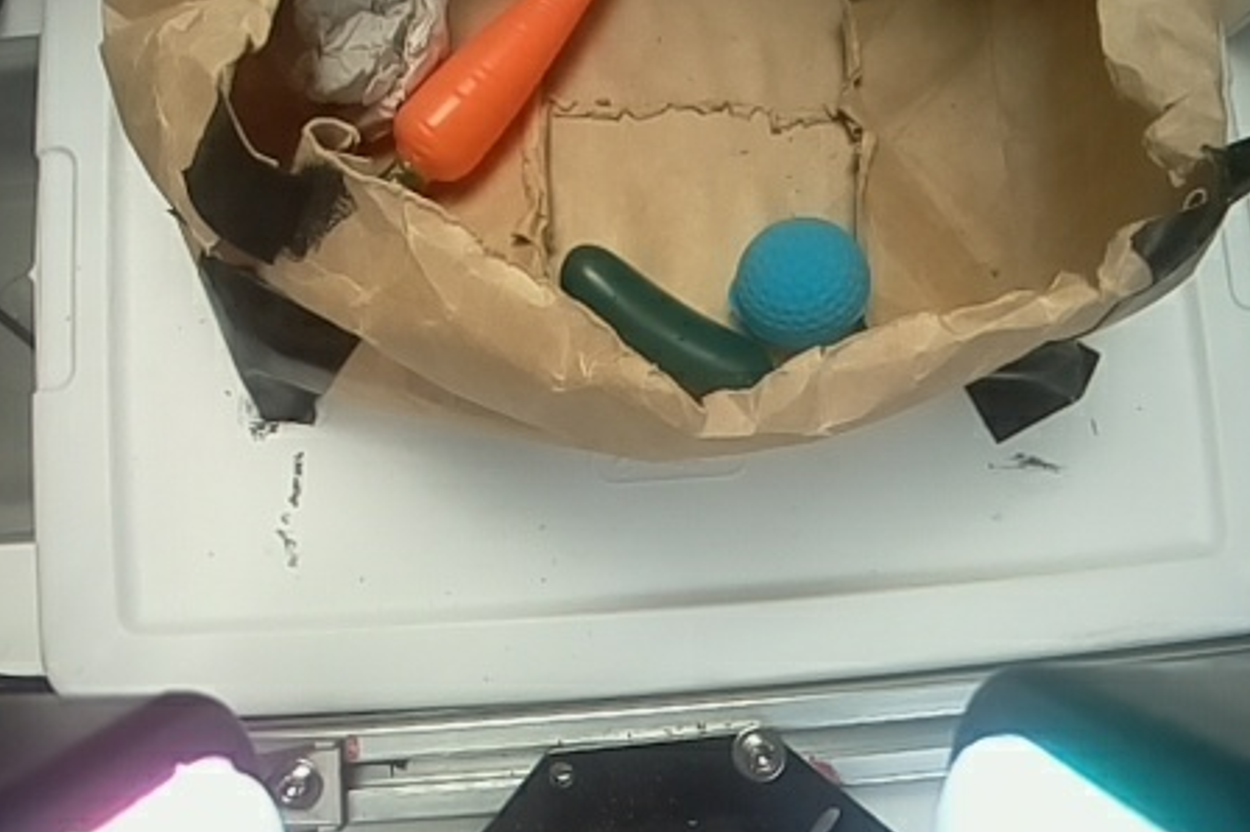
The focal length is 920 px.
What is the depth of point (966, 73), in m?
0.293
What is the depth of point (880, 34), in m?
0.298
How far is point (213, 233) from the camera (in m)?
0.184
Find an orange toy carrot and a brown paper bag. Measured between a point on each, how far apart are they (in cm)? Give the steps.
Orange toy carrot: pixel (464, 107), depth: about 28.2 cm
Brown paper bag: pixel (986, 87), depth: about 29.2 cm
Difference in the image plane: about 16.8 cm
Depth difference = 29.2 - 28.2 = 1.0 cm
Total distance = sqrt(difference in the image plane^2 + depth difference^2) = sqrt(16.8^2 + 1.0^2) = 16.8 cm
